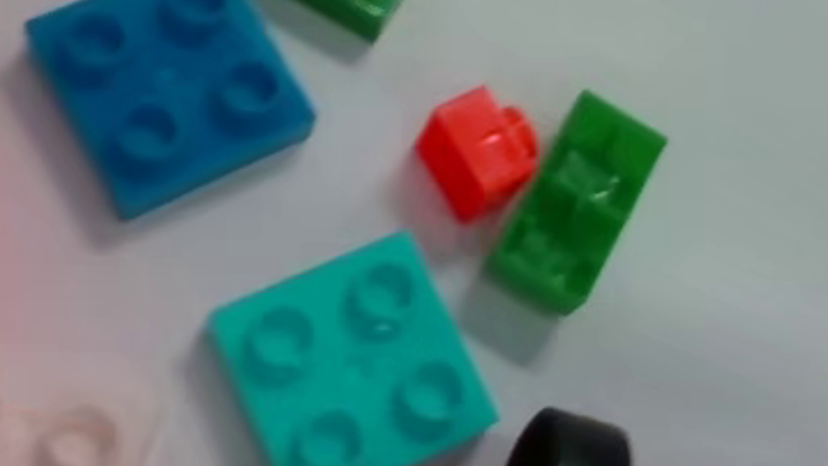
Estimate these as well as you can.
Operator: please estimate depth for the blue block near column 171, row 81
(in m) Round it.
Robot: 0.20
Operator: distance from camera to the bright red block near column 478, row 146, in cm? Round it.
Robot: 21
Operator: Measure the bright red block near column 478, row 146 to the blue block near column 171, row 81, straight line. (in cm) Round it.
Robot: 5
